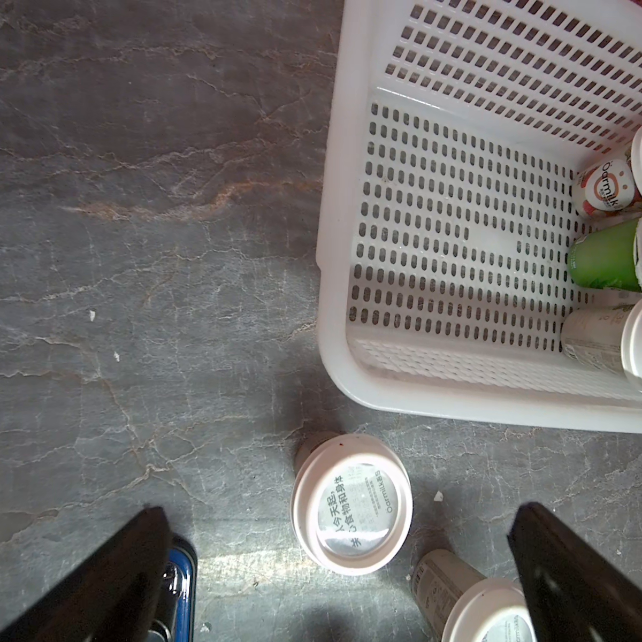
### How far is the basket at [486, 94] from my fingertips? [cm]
32.7

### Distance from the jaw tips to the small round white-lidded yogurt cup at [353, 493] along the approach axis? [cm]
8.5

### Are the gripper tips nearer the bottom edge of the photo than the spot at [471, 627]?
no

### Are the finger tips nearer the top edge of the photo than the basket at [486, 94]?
no

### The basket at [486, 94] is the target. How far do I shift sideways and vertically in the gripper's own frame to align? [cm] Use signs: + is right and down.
(+12.0, -10.8)

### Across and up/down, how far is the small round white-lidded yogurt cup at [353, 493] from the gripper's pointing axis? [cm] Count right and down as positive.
(+0.7, +9.5)

